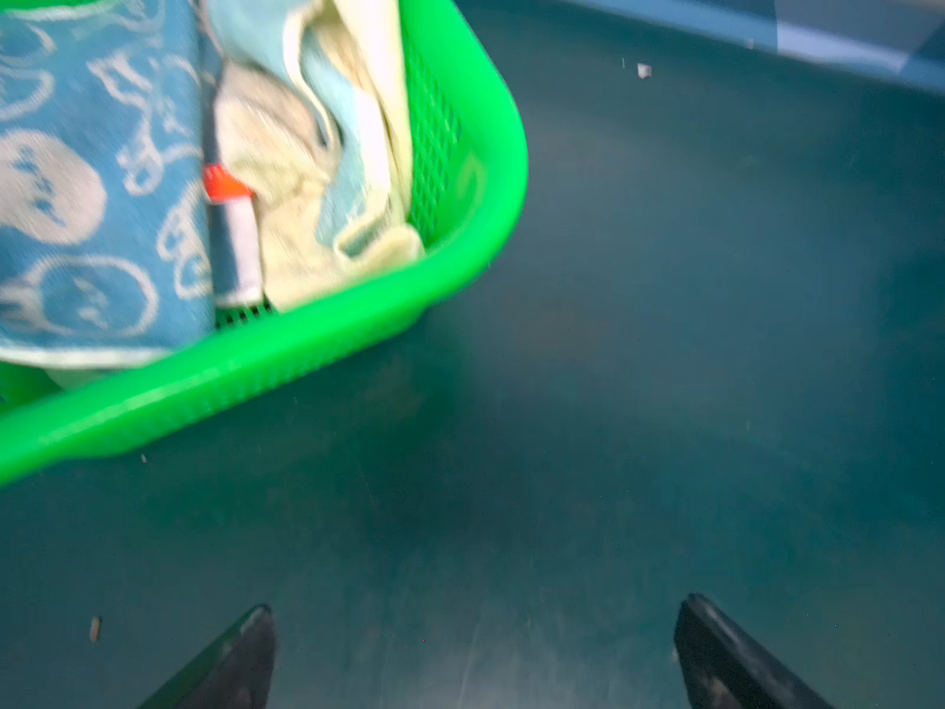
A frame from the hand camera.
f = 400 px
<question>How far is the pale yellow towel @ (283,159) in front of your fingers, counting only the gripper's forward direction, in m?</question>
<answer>Around 0.172 m forward.</answer>
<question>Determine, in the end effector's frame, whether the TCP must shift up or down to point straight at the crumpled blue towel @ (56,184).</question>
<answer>It's up.</answer>
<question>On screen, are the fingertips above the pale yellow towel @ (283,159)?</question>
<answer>No.</answer>
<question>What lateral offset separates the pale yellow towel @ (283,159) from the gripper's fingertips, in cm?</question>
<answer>Looks like 9.8 cm to the left.</answer>
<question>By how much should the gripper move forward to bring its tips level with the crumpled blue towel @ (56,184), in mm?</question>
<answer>Something like 142 mm.</answer>
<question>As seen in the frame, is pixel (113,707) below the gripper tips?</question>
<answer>Yes.</answer>
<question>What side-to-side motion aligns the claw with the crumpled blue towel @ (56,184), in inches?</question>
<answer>About 7.5 in to the left, I think.</answer>
